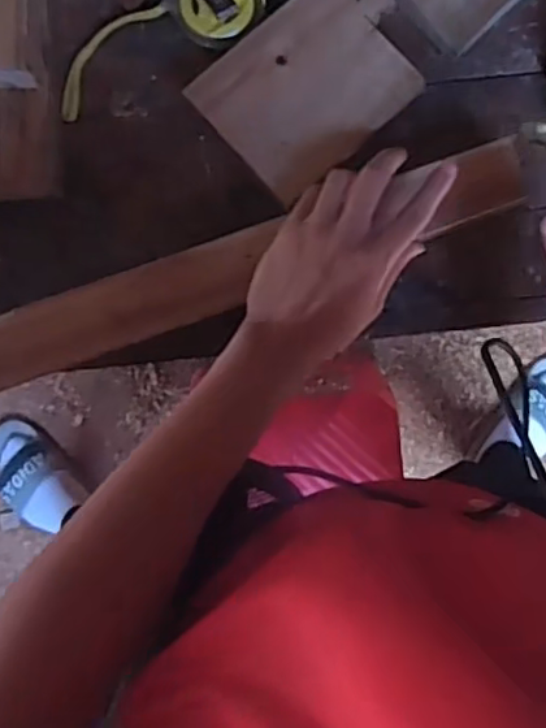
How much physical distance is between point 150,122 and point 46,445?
0.955 m

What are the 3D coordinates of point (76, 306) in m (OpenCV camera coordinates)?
(-0.138, -0.042, 0.550)

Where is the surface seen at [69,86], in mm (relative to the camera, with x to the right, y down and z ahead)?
(-156, -213, 576)

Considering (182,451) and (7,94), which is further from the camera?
(7,94)

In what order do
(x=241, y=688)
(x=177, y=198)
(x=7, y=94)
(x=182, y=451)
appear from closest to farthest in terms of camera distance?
(x=241, y=688) < (x=182, y=451) < (x=7, y=94) < (x=177, y=198)

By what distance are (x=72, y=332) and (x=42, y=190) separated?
0.343ft

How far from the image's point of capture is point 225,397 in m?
0.492

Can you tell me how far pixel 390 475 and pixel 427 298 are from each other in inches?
18.18

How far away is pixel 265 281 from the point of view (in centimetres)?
53.0

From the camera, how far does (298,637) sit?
371mm

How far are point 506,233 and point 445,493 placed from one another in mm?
203

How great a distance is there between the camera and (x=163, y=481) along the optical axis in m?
0.460

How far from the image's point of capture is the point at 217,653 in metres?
0.398

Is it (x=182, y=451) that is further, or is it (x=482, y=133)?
(x=482, y=133)

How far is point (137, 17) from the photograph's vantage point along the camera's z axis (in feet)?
1.863

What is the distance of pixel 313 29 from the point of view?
55.0cm

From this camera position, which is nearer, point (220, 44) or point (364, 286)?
point (364, 286)

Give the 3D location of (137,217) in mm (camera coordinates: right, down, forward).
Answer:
(-106, -116, 600)

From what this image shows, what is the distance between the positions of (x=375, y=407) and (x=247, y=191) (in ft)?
1.608

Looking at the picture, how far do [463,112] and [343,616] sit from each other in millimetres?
404

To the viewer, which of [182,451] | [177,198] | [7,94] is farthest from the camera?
[177,198]

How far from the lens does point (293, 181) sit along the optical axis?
21.66 inches

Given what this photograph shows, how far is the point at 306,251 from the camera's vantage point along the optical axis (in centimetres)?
50.4
